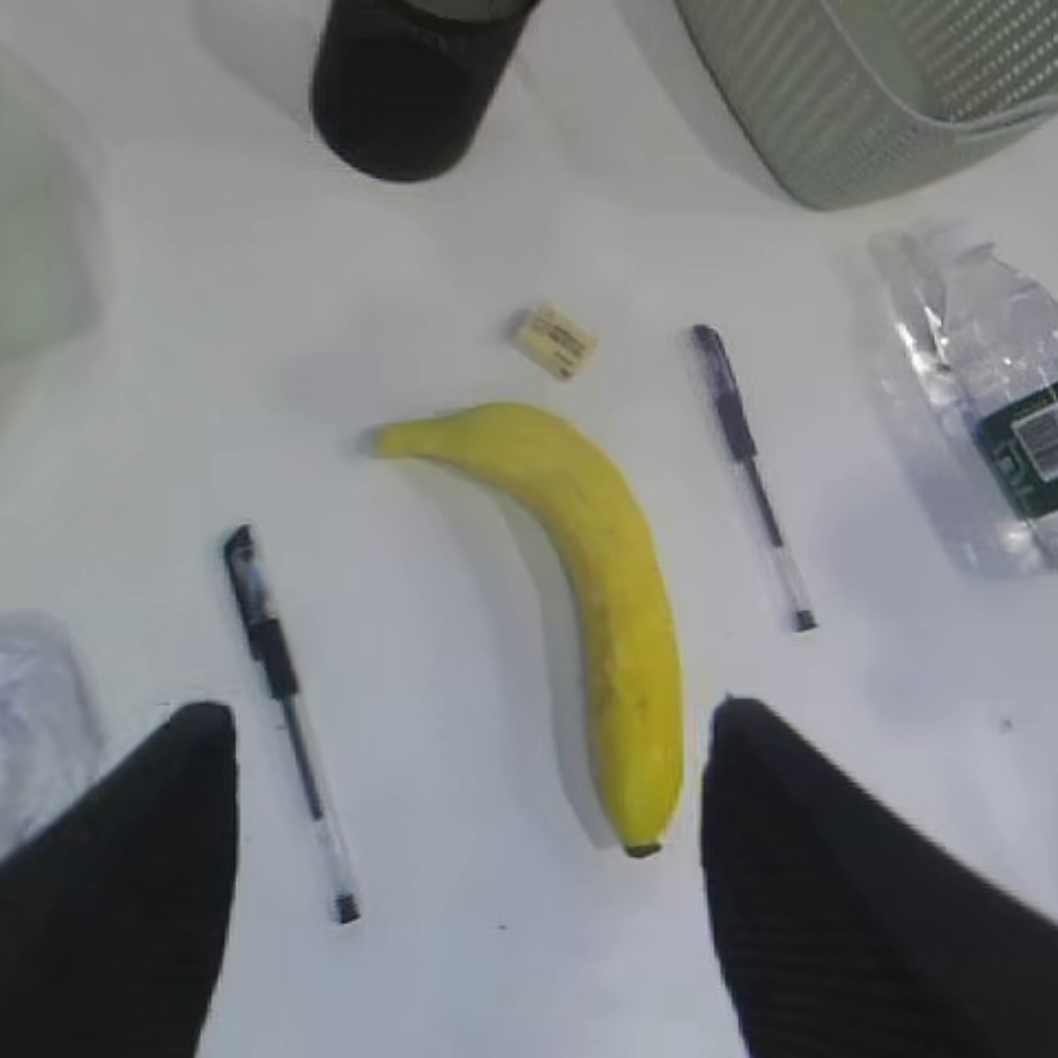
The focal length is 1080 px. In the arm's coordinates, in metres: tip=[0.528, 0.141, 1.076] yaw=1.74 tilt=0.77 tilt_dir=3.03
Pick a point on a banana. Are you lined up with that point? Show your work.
Banana: pixel (596, 574)
Going straight down, the gripper lands at: (235, 868)
Offset right in the picture ~ 0.130 m
Offset up in the picture ~ 0.113 m
Picture right, in the arm's axes = (cos(yaw), sin(yaw)) = (cos(1.74), sin(1.74)) = (-0.168, 0.986)
Picture up, in the arm's axes = (-sin(yaw), cos(yaw)) = (-0.986, -0.168)
Move = offset right * picture right + offset up * picture up = 0.130 * (-0.168, 0.986) + 0.113 * (-0.986, -0.168) = (-0.133, 0.109) m
Target = tip + move = (0.528, 0.141) + (-0.133, 0.109) = (0.395, 0.250) m
Distance to move = sqrt((-0.133)**2 + 0.109**2) = 0.172 m
Lined up (within 0.02 m)? 0.172 >= 0.02, so no
